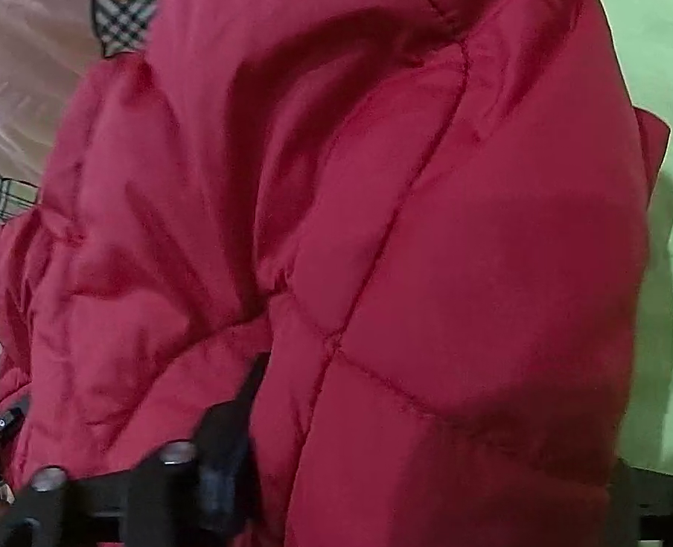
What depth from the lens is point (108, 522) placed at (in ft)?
0.226

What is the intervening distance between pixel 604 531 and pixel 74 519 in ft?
0.292

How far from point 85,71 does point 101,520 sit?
404 mm

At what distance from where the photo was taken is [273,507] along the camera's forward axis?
80 millimetres

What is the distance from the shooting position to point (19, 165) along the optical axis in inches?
18.29

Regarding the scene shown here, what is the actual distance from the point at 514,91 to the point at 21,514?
0.379ft

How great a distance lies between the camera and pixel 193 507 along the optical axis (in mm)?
73

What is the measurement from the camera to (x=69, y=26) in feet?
0.982

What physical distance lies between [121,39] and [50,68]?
0.282 ft

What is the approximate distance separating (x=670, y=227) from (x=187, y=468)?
133 millimetres

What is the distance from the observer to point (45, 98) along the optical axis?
367 mm

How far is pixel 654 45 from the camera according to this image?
114 millimetres

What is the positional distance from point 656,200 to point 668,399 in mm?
57

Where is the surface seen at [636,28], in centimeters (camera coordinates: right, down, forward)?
(10.4, -8.5, 11.9)

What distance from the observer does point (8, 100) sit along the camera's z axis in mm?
359

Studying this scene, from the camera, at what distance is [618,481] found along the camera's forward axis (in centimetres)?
6.2

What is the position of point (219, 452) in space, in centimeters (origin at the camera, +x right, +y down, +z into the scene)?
(-2.2, 3.3, 8.0)

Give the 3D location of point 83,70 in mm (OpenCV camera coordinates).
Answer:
(-235, -179, 345)
